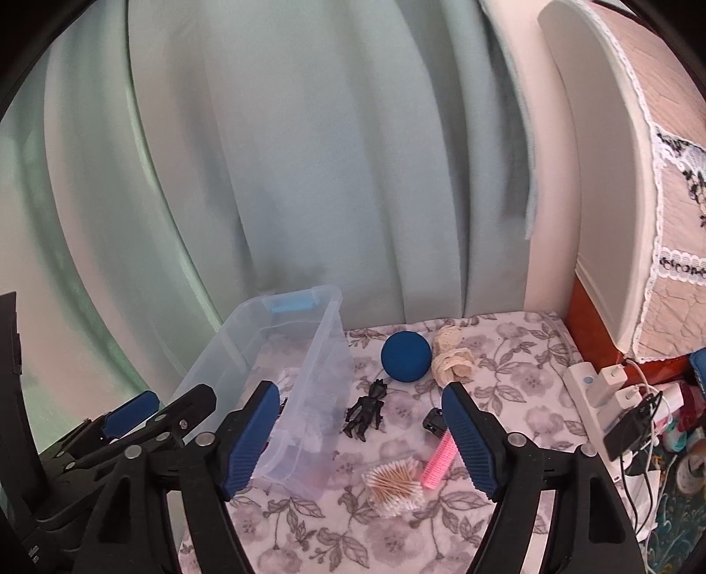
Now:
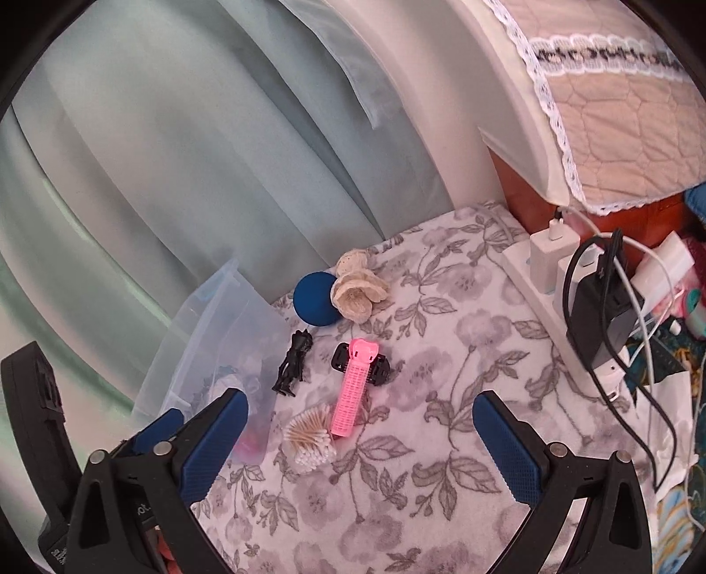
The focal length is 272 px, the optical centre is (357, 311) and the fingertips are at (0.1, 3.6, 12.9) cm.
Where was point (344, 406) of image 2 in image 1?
[440, 464]
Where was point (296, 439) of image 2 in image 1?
[383, 486]
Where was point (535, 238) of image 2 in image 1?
[604, 372]
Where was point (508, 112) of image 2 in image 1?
[620, 281]
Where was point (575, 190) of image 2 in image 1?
[634, 345]
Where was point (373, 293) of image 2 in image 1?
[466, 370]
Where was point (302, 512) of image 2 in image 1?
[374, 551]
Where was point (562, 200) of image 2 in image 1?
[624, 349]
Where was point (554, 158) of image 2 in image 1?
[633, 323]
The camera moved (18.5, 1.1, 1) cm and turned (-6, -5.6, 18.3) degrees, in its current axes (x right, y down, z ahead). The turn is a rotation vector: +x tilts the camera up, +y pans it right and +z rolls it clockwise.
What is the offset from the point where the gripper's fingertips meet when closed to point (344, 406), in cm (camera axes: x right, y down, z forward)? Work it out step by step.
Same point in image 1: (440, 464)
Lens distortion: too large to triangulate
Estimated depth ≈ 26.3 cm
Right of the camera ≈ -1.4 cm
Down from the camera ≈ 9.6 cm
From the fingertips = (right, down, depth) - fingertips = (-1.4, 9.6, 26.3) - (0.1, 3.6, 12.9) = (-1.5, 6.0, 13.4) cm
Is that point where the fingertips would close? no
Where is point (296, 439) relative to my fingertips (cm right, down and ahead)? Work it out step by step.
Same point in image 1: (383, 486)
Lens distortion: too large to triangulate
Estimated depth ≈ 27.6 cm
Right of the camera ≈ -6.8 cm
Down from the camera ≈ 14.4 cm
From the fingertips = (right, down, depth) - fingertips = (-6.8, 14.4, 27.6) - (0.1, 3.6, 12.9) = (-6.9, 10.8, 14.7) cm
Is that point where the fingertips would close? no
